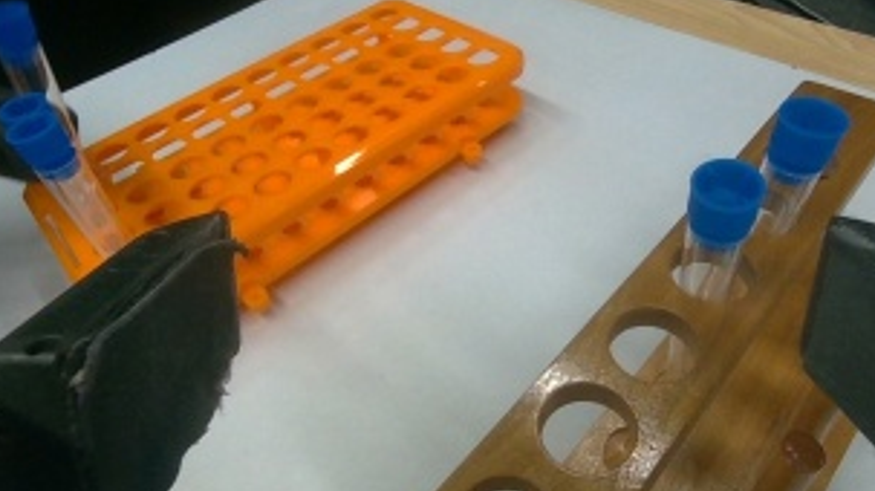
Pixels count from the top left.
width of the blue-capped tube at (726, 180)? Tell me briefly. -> I'd put it at 1.3 cm.
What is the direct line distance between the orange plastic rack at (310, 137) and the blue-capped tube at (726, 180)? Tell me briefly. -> I get 21.3 cm.
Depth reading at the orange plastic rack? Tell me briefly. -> The depth is 30.9 cm.
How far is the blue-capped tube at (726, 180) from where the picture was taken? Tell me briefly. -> Somewhere near 14.6 cm.
